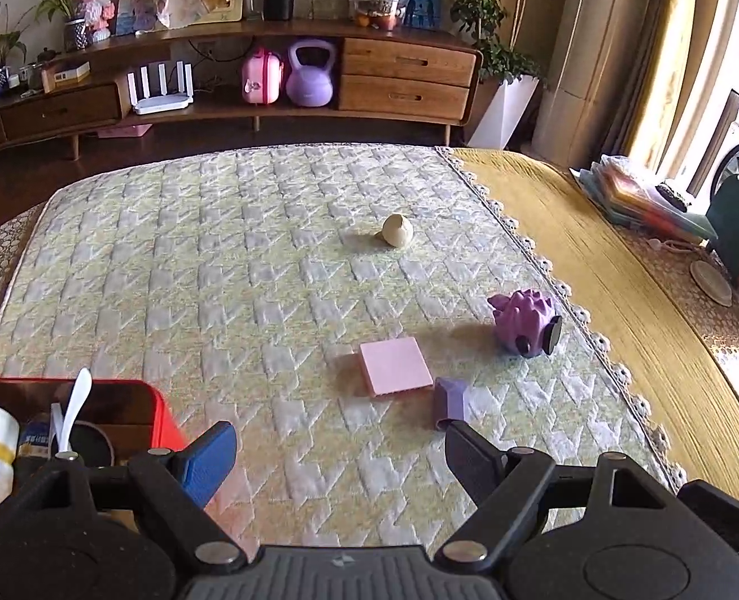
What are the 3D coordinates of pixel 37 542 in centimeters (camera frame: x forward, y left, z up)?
(4.5, 5.5, -4.0)

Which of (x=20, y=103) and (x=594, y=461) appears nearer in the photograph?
(x=594, y=461)

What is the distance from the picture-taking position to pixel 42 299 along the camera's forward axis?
0.971 feet

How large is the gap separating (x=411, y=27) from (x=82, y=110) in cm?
137.5

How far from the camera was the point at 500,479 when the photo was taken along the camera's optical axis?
0.097 metres

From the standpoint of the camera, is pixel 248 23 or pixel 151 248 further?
pixel 248 23

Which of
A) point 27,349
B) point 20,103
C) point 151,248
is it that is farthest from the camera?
point 20,103

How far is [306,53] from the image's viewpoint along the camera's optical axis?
4.555ft

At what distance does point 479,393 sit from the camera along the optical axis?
0.291 meters

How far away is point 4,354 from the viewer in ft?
0.816

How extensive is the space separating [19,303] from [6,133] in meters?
1.651

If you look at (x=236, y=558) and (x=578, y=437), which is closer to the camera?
(x=236, y=558)

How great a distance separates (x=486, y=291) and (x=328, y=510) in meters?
0.235

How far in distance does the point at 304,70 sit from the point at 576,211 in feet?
4.095

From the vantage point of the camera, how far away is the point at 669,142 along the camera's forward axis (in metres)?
1.345

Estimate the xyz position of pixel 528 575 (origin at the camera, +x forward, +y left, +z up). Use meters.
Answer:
(0.051, -0.025, -0.041)

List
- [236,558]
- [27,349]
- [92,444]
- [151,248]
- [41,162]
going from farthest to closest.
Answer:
[41,162]
[151,248]
[27,349]
[92,444]
[236,558]

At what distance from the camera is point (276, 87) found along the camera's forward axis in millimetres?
1425

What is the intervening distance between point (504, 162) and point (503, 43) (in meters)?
1.305

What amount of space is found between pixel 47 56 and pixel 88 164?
22.35 inches

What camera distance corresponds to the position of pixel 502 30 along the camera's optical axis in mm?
1446

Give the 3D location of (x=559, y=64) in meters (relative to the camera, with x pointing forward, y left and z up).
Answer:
(1.483, -0.827, 1.023)

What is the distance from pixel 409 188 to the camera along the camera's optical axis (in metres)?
0.478
